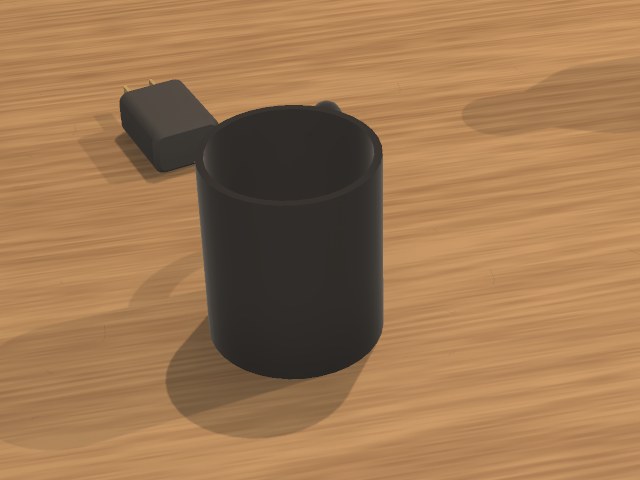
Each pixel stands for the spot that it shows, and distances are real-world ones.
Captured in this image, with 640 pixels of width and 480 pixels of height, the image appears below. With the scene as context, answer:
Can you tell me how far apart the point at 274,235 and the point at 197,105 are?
0.174 m

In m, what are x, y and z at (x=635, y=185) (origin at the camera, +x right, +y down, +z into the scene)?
(0.136, -0.023, 0.669)

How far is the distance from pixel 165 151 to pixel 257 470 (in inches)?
7.62

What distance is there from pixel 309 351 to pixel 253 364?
0.023 metres

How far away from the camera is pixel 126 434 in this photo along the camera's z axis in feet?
1.801

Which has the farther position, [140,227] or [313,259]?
[140,227]

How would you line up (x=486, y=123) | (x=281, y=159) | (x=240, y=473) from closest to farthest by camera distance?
1. (x=240, y=473)
2. (x=281, y=159)
3. (x=486, y=123)

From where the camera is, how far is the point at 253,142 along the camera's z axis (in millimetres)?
583

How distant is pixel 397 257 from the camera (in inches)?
24.84

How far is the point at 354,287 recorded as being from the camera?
55.7 centimetres

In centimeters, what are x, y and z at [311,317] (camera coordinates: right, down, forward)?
(-0.3, 2.8, 55.5)

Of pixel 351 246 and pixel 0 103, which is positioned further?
pixel 0 103

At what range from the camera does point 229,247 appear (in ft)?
1.790

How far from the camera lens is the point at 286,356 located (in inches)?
22.23

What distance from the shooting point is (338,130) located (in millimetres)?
577

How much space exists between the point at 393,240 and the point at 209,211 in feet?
0.386

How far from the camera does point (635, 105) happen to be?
2.373 ft

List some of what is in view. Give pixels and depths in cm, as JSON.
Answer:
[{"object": "mug", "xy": [295, 253], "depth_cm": 53.8}]
